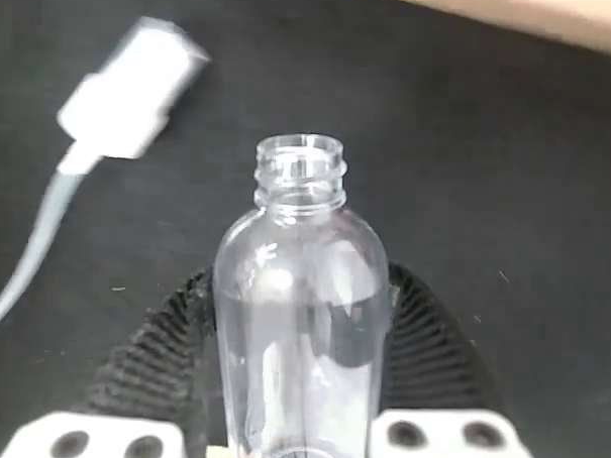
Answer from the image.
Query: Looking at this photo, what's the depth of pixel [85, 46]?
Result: Looks like 5.9 in.
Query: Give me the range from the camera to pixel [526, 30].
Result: I'd estimate 5.9 in.
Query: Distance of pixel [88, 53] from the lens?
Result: Close to 6.0 in.
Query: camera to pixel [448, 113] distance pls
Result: 6.4 in, roughly.
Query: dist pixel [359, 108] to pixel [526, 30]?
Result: I'd say 2.3 in.
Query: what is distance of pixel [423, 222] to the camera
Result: 7.0 in from the camera.
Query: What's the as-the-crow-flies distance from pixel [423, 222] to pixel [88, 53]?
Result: About 5.2 in apart.
